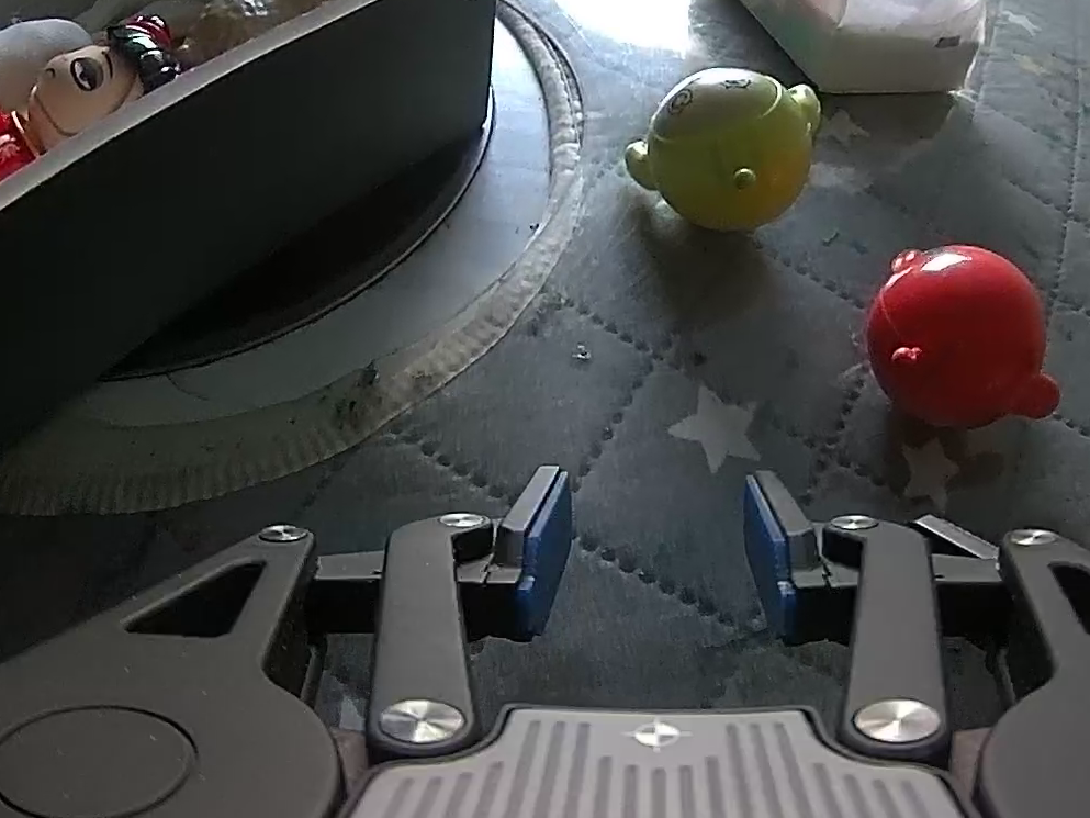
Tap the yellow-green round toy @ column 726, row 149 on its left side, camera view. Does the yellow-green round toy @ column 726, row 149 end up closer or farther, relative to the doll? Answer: farther
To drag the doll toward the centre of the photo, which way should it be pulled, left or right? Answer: right
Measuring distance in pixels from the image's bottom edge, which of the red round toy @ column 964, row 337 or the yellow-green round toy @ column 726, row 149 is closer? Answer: the red round toy
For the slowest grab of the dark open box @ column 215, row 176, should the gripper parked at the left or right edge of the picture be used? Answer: right
